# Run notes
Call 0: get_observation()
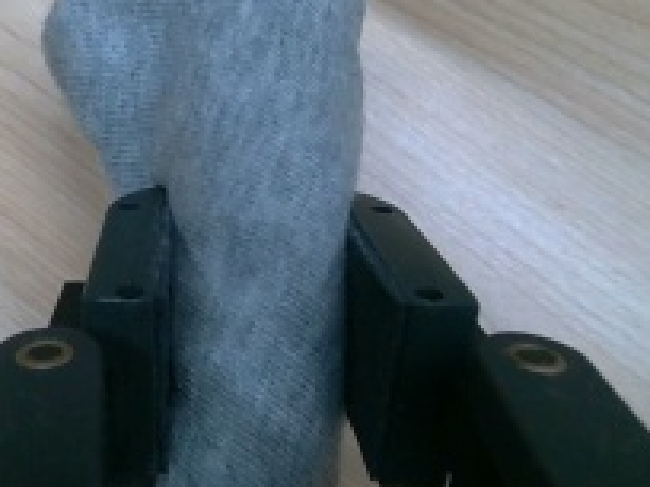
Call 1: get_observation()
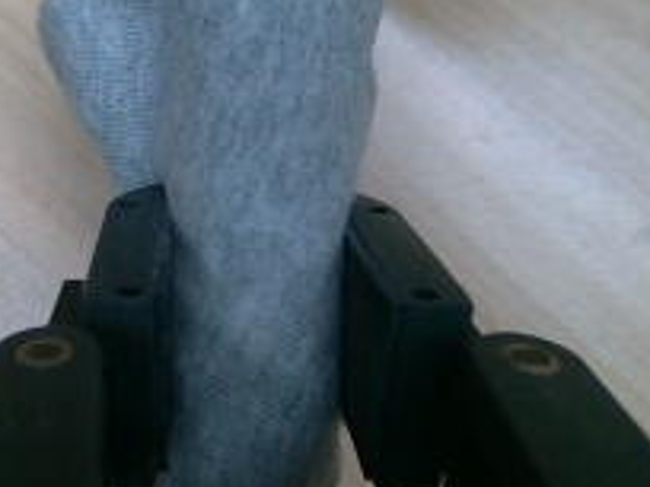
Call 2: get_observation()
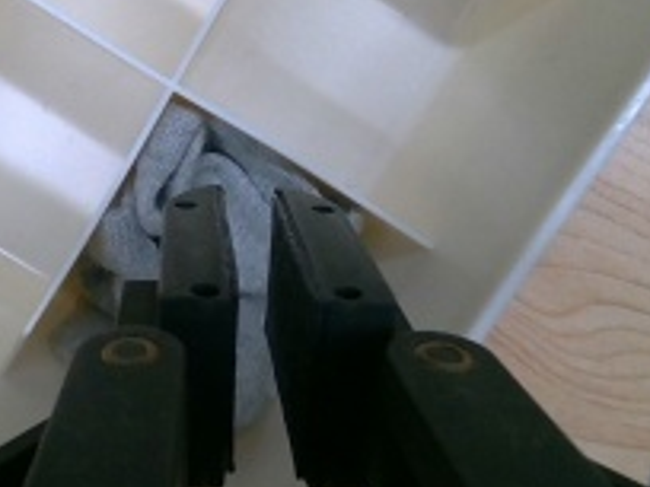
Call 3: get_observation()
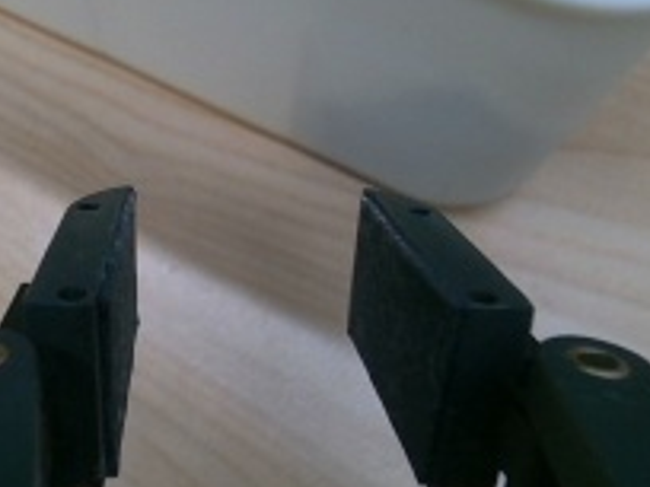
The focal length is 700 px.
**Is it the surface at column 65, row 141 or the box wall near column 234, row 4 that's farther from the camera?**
the surface at column 65, row 141

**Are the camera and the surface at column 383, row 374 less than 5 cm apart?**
no

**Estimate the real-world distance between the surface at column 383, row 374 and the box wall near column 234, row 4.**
~8.4 cm

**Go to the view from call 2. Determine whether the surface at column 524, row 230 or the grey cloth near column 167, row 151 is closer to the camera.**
the surface at column 524, row 230

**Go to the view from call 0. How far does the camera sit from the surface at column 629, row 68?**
~15.4 cm

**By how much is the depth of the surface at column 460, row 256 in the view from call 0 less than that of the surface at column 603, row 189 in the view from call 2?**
5.7 cm

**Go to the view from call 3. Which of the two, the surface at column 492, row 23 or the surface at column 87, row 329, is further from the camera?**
the surface at column 492, row 23

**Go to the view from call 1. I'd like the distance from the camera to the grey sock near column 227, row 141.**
~8.6 cm

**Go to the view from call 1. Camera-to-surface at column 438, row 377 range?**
~7.9 cm

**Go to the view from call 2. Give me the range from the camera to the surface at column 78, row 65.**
~16.2 cm

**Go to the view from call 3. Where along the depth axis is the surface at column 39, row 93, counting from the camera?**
~17.8 cm

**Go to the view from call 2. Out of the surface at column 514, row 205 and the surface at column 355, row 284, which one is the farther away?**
the surface at column 514, row 205

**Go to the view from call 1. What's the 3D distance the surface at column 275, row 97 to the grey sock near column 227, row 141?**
~0.8 cm

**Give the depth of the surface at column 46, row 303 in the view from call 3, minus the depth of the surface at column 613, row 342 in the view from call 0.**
-7.3 cm

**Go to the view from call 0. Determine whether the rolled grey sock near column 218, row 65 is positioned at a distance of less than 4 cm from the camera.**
no

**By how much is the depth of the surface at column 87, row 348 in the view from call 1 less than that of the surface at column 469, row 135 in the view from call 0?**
7.7 cm

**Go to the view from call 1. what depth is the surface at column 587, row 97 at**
~16.0 cm

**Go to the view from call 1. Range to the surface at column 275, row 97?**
~8.7 cm

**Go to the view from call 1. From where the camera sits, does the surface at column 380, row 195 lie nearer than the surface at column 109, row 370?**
no

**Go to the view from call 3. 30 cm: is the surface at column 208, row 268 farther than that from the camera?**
no

